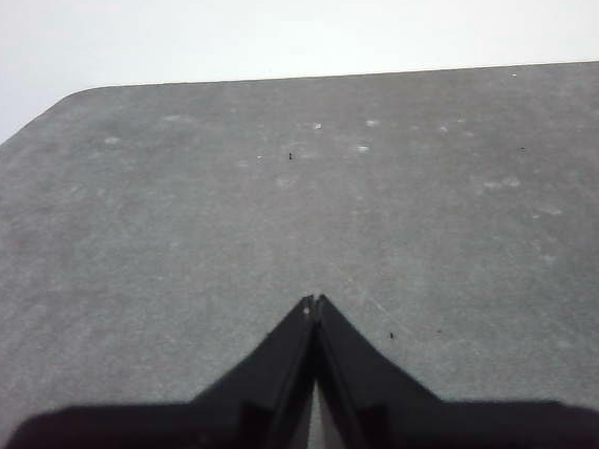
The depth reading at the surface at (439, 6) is 0.667m.
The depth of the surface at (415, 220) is 0.374m.
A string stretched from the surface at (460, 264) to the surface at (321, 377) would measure 0.243m.
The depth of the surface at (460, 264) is 0.326m.
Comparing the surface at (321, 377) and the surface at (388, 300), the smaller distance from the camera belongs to the surface at (321, 377).
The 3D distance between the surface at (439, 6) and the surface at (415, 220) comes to 0.437m.
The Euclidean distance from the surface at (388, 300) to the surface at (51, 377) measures 0.199m.
